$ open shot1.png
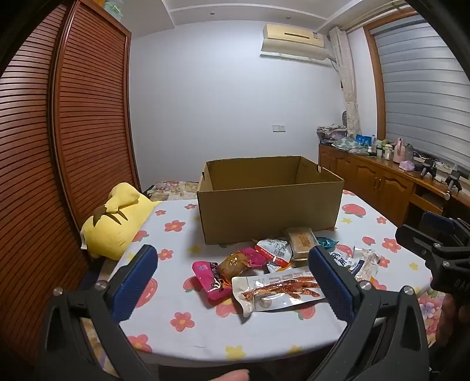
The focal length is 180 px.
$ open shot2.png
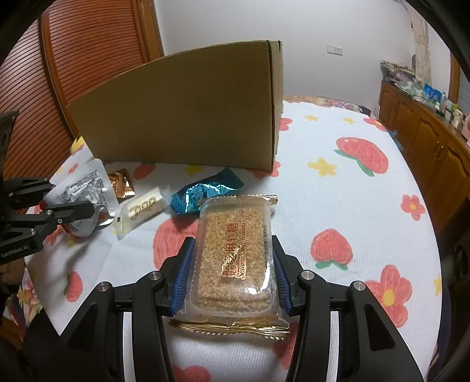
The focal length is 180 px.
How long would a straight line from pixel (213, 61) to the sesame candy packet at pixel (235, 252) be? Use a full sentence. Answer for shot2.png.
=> Going straight from pixel (213, 61) to the sesame candy packet at pixel (235, 252) covers 5.1 inches.
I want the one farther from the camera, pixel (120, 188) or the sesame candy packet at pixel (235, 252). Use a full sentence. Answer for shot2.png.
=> Out of pixel (120, 188) and the sesame candy packet at pixel (235, 252), the one further from the camera is pixel (120, 188).
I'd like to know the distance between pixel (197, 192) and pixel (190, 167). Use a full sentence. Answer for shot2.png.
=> The Euclidean distance from pixel (197, 192) to pixel (190, 167) measures 2.4 inches.
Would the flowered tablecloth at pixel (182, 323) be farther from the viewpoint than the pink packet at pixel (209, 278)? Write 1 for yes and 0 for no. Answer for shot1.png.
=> 0
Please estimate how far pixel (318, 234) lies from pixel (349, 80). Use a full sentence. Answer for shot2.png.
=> Pixel (318, 234) and pixel (349, 80) sit about 82.9 inches from each other.
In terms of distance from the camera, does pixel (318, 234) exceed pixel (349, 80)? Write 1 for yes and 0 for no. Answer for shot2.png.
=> 0
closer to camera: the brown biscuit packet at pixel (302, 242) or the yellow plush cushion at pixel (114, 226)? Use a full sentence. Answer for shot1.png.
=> Between the yellow plush cushion at pixel (114, 226) and the brown biscuit packet at pixel (302, 242), the nearer to the camera turns out to be the brown biscuit packet.
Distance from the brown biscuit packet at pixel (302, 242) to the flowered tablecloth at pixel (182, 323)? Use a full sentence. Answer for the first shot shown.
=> Taking depth into account, the flowered tablecloth at pixel (182, 323) and the brown biscuit packet at pixel (302, 242) are 9.5 inches apart.
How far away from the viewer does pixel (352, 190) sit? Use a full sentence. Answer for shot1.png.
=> Along the camera's viewing axis, pixel (352, 190) is 62.9 inches out.
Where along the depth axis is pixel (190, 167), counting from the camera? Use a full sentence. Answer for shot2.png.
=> Relative to the camera, pixel (190, 167) sits at a depth of 7.9 inches.
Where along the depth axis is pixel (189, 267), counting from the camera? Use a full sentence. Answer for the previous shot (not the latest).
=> Pixel (189, 267) appears at a camera distance of 12.1 inches.
